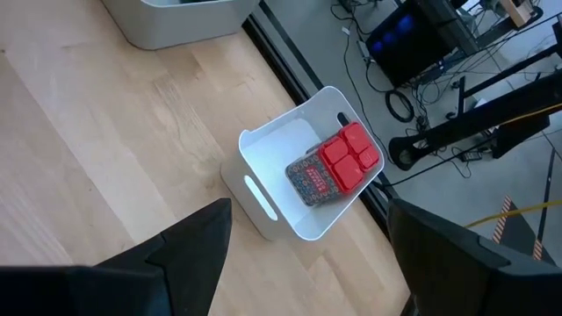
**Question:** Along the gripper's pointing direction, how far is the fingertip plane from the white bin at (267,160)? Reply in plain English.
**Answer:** That'd be 27.3 centimetres.

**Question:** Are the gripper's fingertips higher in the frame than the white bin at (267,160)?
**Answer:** No.

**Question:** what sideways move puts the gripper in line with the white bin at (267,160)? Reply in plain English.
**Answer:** 3.3 centimetres left, approximately.

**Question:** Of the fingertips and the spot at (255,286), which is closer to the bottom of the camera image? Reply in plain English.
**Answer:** The spot at (255,286) is nearer the bottom of the camera image than the fingertips.

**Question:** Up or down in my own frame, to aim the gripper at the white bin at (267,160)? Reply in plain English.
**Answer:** It's down in the gripper's frame.

